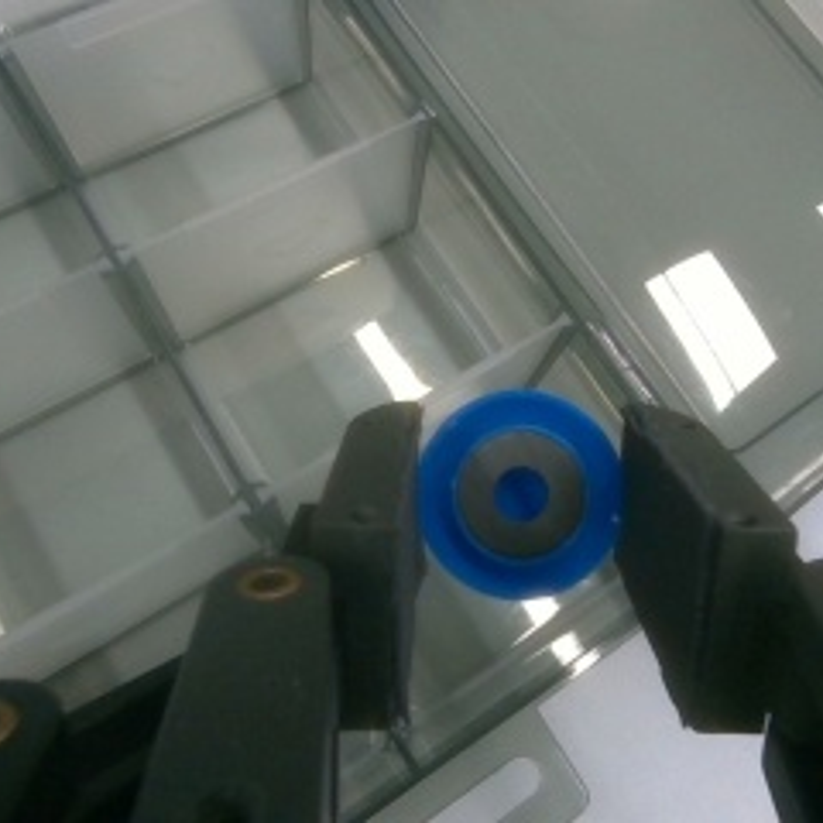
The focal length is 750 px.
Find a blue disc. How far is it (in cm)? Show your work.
Location: (516, 574)
Endpoints: (519, 392), (519, 598)
Size in the image = 598 - 392 = 206 px
Real size ≈ 2.5 cm
Depth = focal length * real size / size in the image = 750 * 2.5 / 206 = 9.1 cm
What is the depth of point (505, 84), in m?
0.192
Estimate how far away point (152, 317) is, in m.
0.139
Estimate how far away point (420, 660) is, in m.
0.150
